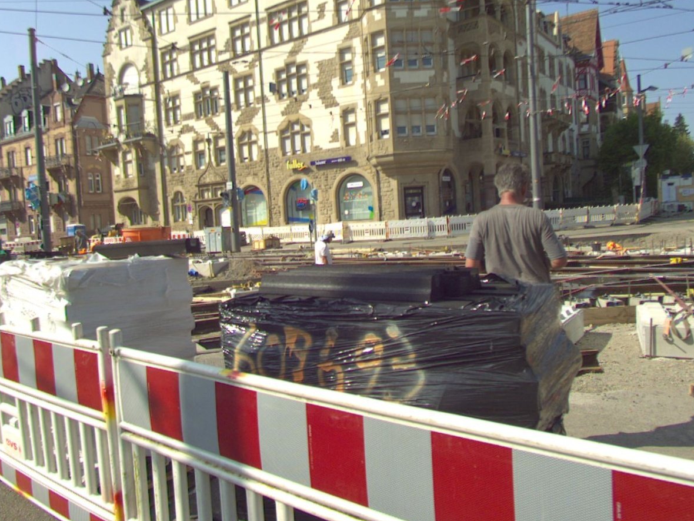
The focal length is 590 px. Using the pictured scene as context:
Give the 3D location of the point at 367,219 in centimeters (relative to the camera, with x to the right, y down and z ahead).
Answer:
(121, -240, 3592)

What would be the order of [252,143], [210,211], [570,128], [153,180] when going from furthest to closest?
[570,128]
[153,180]
[210,211]
[252,143]

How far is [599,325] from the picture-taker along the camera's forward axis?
9971 millimetres

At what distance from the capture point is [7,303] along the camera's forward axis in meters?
14.2

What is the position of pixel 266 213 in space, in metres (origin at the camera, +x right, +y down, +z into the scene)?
(-5.51, -3.04, 39.39)

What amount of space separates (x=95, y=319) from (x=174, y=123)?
36546 mm

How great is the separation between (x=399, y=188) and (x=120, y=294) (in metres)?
21.9

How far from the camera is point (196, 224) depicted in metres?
43.3

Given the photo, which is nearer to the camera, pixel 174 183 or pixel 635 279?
pixel 635 279

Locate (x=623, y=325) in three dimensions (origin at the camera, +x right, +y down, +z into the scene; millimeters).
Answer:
(4372, 1001, 9916)

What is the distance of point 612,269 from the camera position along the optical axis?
13.4 m

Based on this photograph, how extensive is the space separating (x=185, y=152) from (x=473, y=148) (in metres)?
21.0

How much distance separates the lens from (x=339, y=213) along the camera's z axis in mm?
36412

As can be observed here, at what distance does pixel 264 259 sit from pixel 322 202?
12075 millimetres

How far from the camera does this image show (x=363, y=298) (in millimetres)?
11299

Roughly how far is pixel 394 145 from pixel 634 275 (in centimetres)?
2174

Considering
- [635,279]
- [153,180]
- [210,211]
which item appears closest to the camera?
[635,279]

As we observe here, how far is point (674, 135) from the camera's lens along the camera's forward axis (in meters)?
58.3

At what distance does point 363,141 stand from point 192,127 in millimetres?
15094

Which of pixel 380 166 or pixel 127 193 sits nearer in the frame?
pixel 380 166

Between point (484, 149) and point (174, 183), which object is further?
point (174, 183)

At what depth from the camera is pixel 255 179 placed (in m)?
39.6

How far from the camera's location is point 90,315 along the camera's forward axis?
35.3 feet
